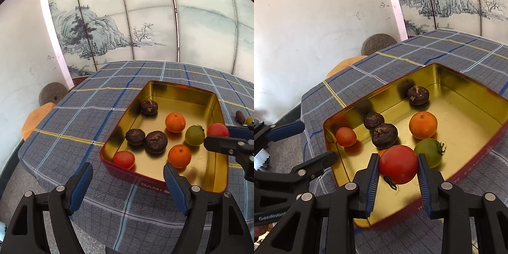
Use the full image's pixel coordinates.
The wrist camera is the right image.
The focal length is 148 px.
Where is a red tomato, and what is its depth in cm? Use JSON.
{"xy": [398, 164], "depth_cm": 10.2}
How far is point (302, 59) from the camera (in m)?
1.217
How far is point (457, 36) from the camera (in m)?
0.496
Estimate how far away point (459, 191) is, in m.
0.071
